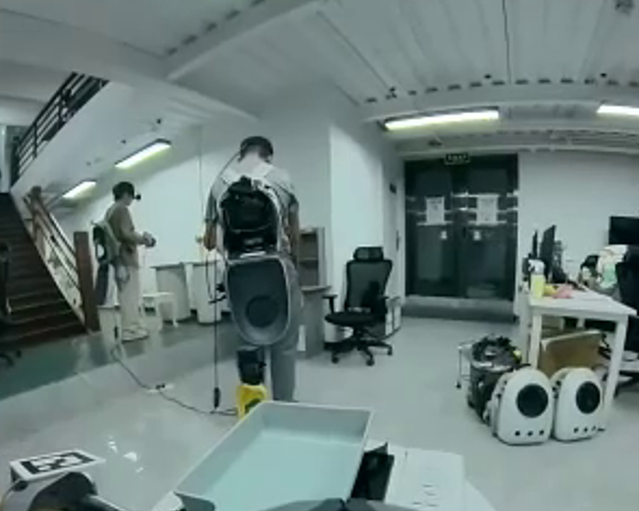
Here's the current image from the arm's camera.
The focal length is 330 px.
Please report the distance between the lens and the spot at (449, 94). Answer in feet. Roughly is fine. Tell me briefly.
Measured from the camera, the spot at (449, 94) is 11ft away.
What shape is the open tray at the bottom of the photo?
Rectangular
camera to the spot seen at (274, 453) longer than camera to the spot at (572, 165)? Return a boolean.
false
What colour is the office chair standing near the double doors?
Black
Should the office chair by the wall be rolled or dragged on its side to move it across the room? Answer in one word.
Rolled
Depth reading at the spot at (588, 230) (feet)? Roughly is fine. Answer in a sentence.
The camera sees the spot at (588, 230) at a depth of 12ft.
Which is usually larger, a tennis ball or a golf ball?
A tennis ball
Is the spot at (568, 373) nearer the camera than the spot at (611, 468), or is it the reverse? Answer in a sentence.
Of the spot at (568, 373) and the spot at (611, 468), the lower depth value goes to the spot at (611, 468).
